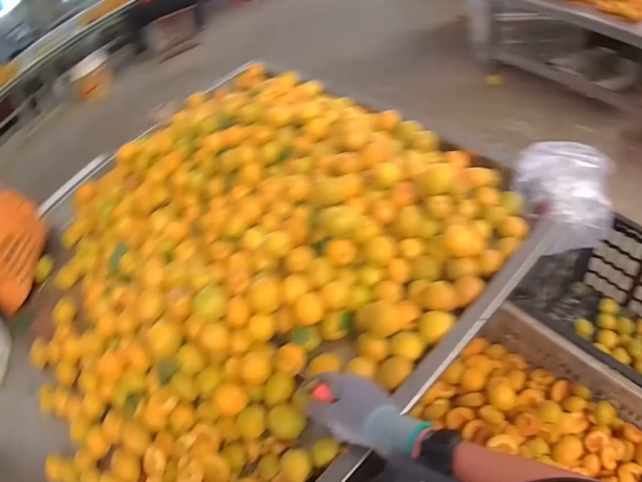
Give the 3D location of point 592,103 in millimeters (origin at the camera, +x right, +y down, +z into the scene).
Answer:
(1017, -556, 1490)

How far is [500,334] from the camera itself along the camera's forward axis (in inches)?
32.16

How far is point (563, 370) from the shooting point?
2.308 ft

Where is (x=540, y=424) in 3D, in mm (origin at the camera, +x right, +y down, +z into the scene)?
(333, 298, 625)

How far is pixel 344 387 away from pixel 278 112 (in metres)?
0.622

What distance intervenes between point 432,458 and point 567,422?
39.8cm

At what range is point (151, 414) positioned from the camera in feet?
2.049

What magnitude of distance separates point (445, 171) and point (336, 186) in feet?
0.593

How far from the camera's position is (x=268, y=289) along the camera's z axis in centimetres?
66.4

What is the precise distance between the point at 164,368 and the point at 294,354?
0.205m

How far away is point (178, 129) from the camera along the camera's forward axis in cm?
98.6

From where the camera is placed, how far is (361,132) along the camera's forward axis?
808 mm

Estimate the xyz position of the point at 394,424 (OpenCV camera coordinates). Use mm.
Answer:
(67, 186, 435)

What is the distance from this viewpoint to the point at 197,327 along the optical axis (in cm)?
64.5

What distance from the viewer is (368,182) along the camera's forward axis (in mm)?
756

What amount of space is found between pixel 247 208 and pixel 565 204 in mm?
540

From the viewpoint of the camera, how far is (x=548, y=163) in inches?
26.83
